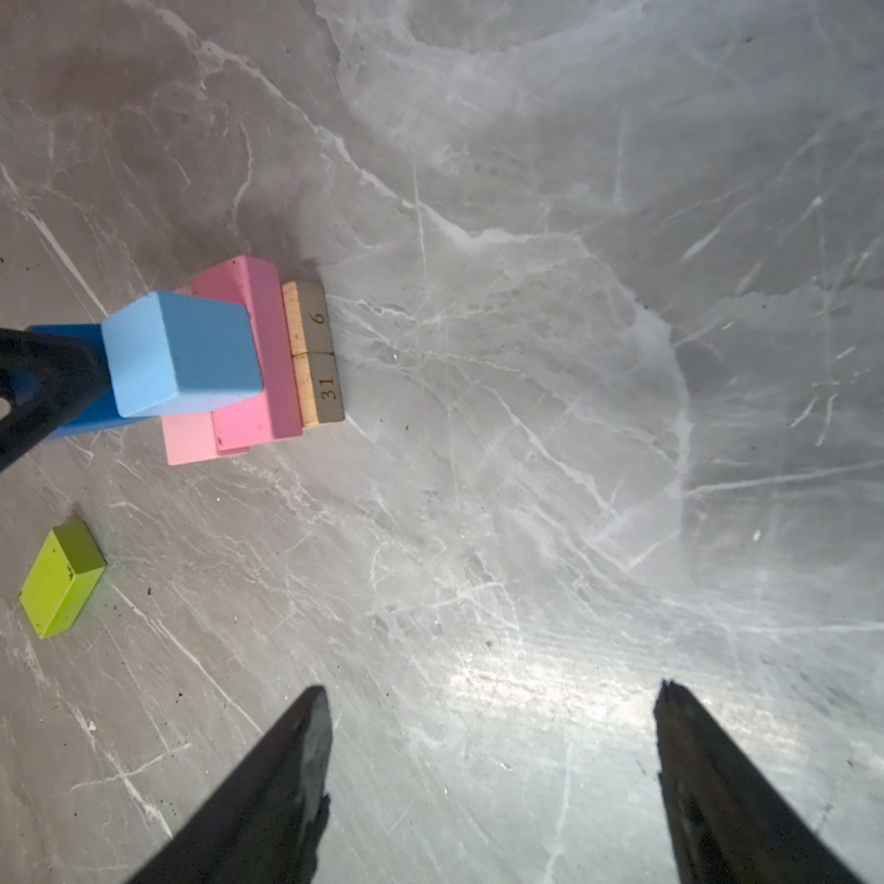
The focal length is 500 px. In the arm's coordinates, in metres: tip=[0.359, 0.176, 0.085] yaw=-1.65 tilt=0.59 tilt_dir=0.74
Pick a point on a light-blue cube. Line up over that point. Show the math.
Light-blue cube: pixel (179, 342)
Spot straight below the gripper: (586, 580)
Gap right in the picture ≈ -0.106 m
Gap up in the picture ≈ 0.070 m
Picture right, in the arm's axes = (cos(yaw), sin(yaw)) = (cos(-1.65), sin(-1.65)) = (-0.079, -0.997)
Picture up, in the arm's axes = (-sin(yaw), cos(yaw)) = (0.997, -0.079)
Move = gap right × picture right + gap up × picture up = -0.106 × (-0.079, -0.997) + 0.070 × (0.997, -0.079) = (0.078, 0.100) m
New position = tip + move = (0.359, 0.176) + (0.078, 0.100) = (0.437, 0.276) m
Length of the move = √(0.078² + 0.100²) = 0.127 m
Lined up to begin with (within 0.02 m)? 0.127 ≥ 0.02, so no
